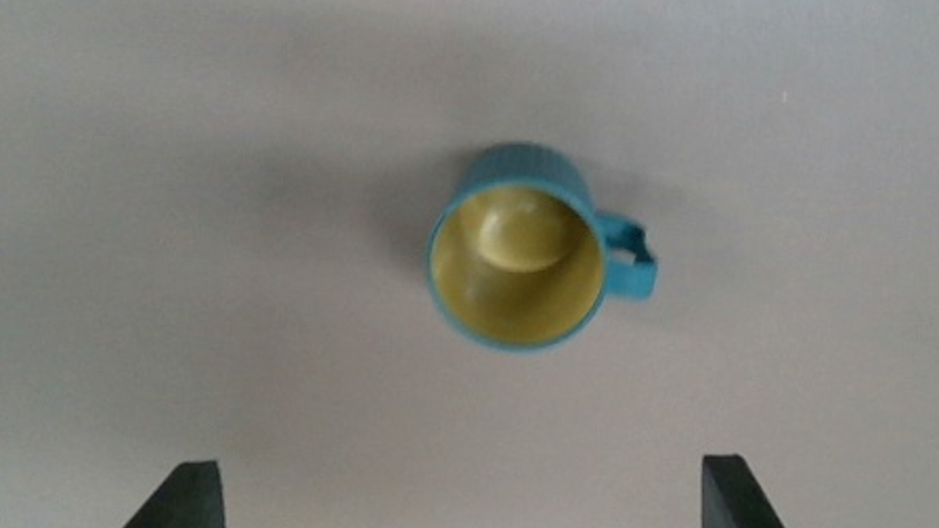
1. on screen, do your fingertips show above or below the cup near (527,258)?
In the 2D image, the fingertips are below the cup near (527,258).
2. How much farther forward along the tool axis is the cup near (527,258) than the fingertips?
Approximately 28.0 centimetres.
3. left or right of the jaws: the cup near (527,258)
The answer is right.
